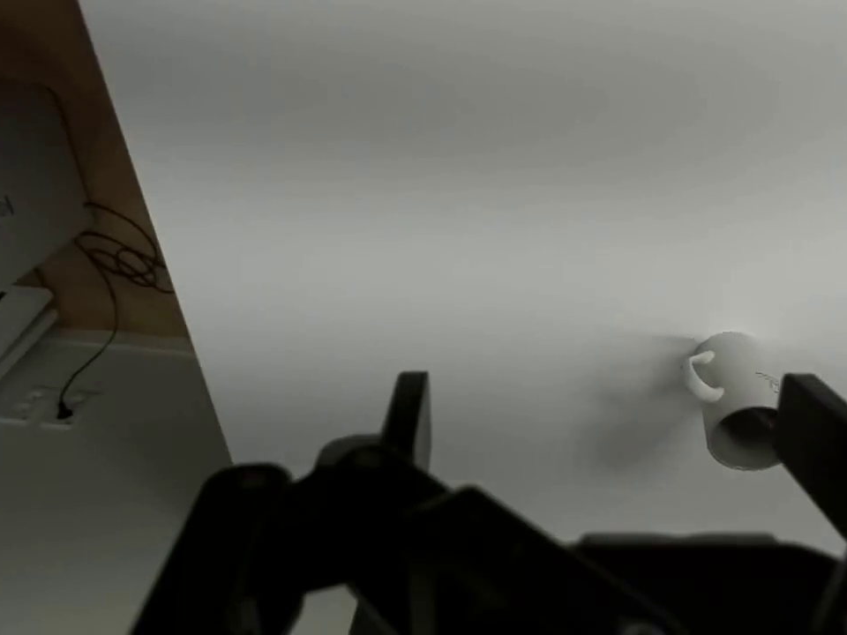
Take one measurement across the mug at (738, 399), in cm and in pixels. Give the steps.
Actual size ≈ 14.4 cm
Edges: (715, 335), (763, 468)
Size in the image = √((763 - 715)² + (468 - 335)²) = 141 px
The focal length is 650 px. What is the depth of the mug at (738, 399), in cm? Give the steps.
Distance from the camera = focal length · actual size / size in the image = 650 · 14.4 / 141 = 66.4 cm
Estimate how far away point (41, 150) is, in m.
1.396
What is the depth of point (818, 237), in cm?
62.0
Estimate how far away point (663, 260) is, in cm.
65.4
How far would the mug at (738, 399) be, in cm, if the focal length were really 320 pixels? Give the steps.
Distance from the camera = focal length · actual size / size in the image = 320 · 14.4 / 141 = 32.7 cm
